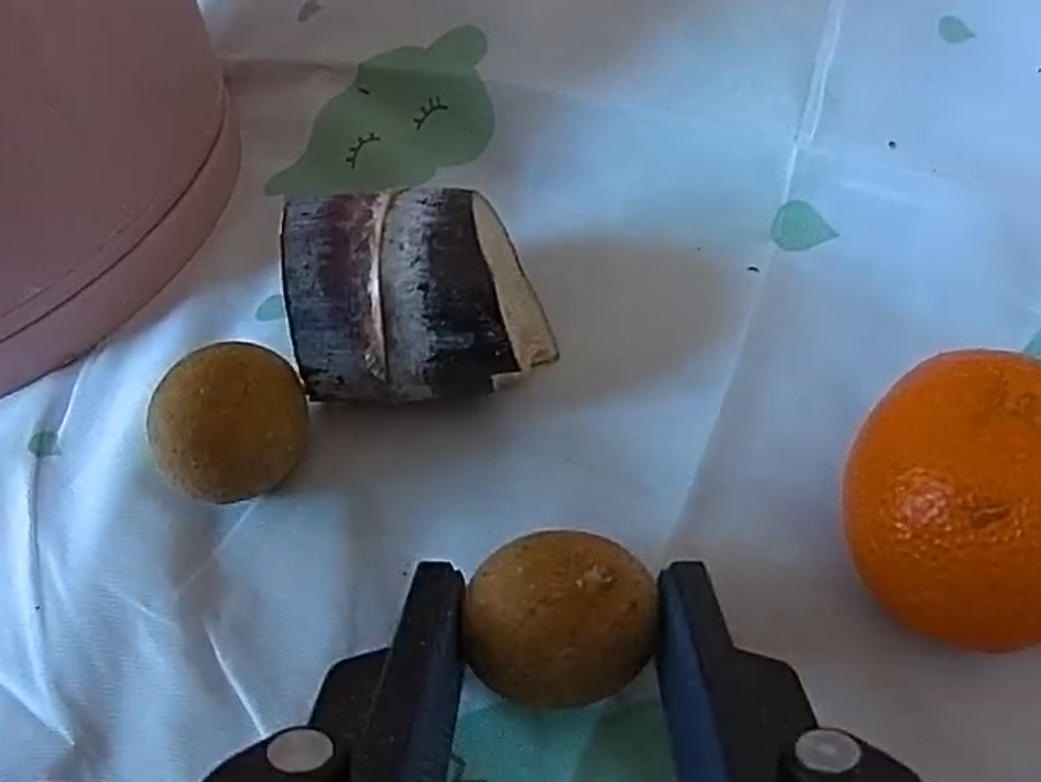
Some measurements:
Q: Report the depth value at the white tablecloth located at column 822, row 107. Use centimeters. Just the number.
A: 18
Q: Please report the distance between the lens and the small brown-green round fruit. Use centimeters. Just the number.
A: 11
